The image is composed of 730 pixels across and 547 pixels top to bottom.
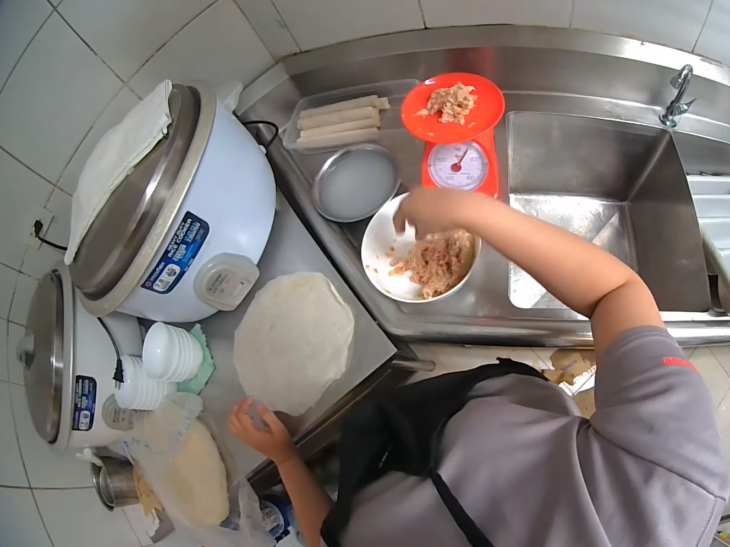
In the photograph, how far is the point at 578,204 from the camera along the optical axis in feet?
2.792

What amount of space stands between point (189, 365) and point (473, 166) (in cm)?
64.6

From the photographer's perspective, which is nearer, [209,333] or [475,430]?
[475,430]

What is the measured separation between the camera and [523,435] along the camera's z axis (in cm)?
20.7

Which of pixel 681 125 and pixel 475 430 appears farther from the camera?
pixel 681 125

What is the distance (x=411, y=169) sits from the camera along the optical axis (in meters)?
0.732

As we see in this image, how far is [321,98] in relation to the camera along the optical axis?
2.489ft

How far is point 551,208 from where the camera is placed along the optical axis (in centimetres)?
87.5

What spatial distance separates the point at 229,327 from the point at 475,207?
1.698 ft

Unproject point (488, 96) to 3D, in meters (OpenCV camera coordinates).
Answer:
(0.185, -0.287, 0.461)

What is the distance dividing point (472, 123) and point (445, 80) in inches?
4.20

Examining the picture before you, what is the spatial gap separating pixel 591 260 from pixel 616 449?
8.42 inches

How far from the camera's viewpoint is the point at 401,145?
0.728m

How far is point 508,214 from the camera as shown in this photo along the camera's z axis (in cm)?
34.0

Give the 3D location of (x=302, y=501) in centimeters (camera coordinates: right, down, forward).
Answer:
(-12.1, 36.8, 45.6)

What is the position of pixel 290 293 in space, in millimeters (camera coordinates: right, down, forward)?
(-134, 35, 594)

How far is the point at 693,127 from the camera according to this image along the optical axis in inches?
17.49

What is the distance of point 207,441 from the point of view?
542 mm

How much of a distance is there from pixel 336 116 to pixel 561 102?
51.7 centimetres

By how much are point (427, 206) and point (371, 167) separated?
273 millimetres
